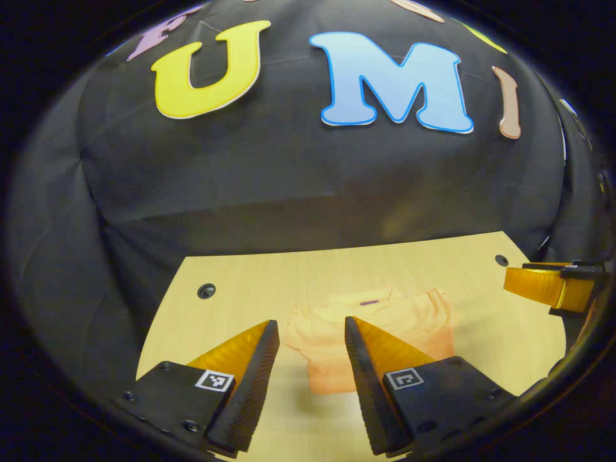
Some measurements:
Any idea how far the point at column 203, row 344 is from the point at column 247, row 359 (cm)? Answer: 43 cm
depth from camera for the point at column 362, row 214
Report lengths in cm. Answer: 44 cm
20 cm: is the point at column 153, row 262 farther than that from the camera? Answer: Yes
